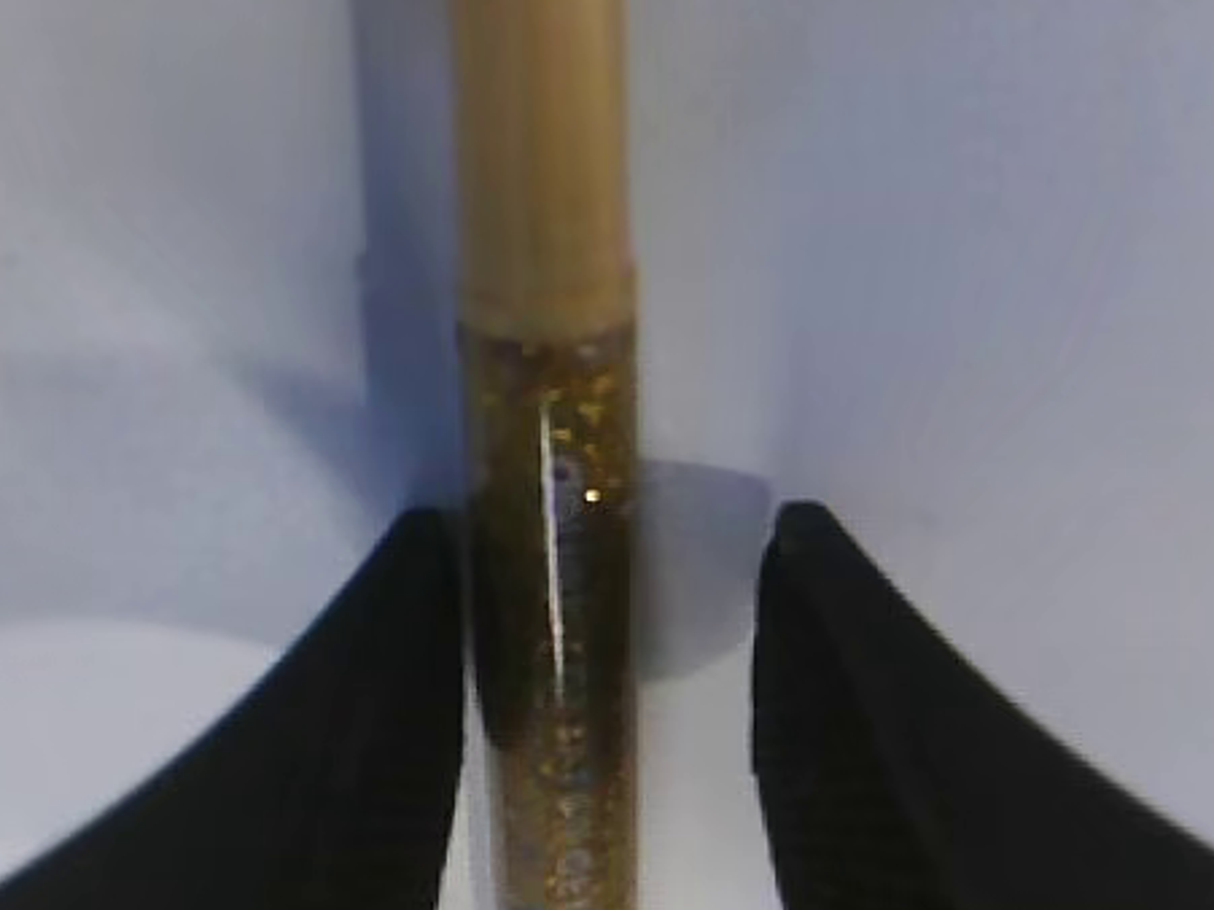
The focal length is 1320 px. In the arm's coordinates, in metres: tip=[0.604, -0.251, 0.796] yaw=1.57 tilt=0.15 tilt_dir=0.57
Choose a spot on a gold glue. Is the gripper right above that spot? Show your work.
Gold glue: at (539, 348)
Spot straight below the gripper: (602, 546)
Offset right in the picture ≈ -0.006 m
Offset up in the picture ≈ 0.026 m
Picture right, in the arm's axes = (cos(yaw), sin(yaw)) = (cos(1.57), sin(1.57)) = (0.001, 1.000)
Picture up, in the arm's axes = (-sin(yaw), cos(yaw)) = (-1.000, 0.001)
Move = offset right · picture right + offset up · picture up = -0.006 · (0.001, 1.000) + 0.026 · (-1.000, 0.001) = (-0.026, -0.006) m
New position = tip + move = (0.604, -0.251) + (-0.026, -0.006) = (0.578, -0.257) m
Distance to move = √((-0.026)² + (-0.006)²) = 0.027 m
Lined up (within 0.02 m)? 0.027 ≥ 0.02, so no
